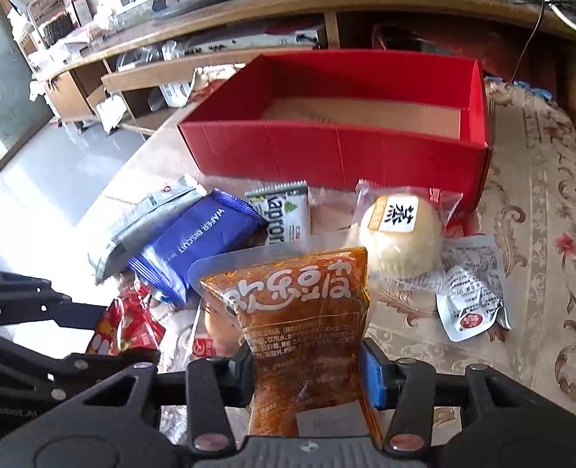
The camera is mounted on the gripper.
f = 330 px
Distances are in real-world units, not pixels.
pixel column 353, row 295 to pixel column 75, row 98 dist:
150cm
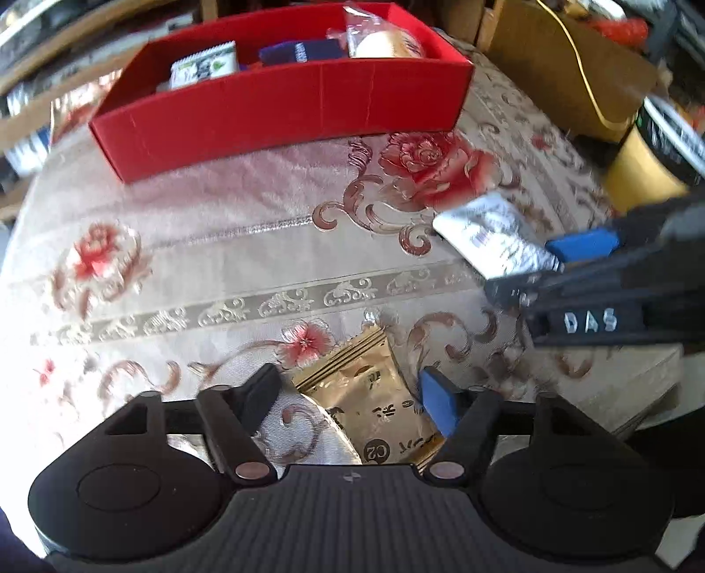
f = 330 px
pixel column 473, row 292 to pixel column 403, row 38 dist:
21cm
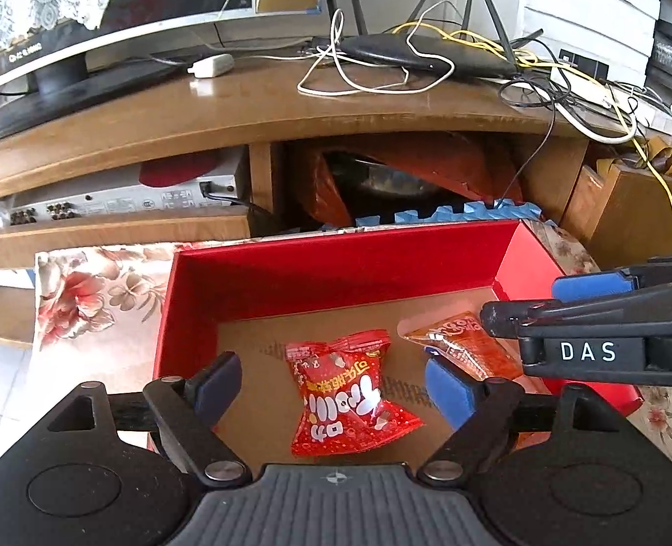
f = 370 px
pixel column 83, row 421 to pixel column 536, row 115 dist:
43cm
